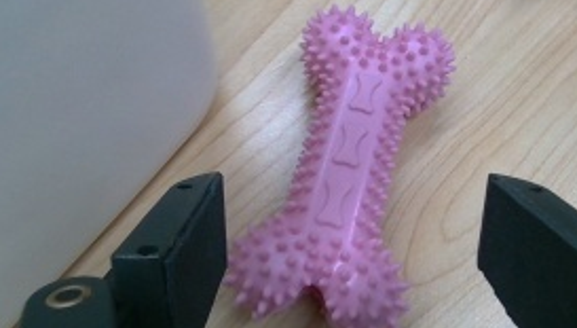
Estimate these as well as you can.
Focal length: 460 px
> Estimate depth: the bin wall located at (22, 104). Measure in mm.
99 millimeters.
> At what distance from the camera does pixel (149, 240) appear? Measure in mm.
I'd estimate 76 millimeters.
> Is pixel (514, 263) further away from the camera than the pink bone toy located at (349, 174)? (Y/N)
N.
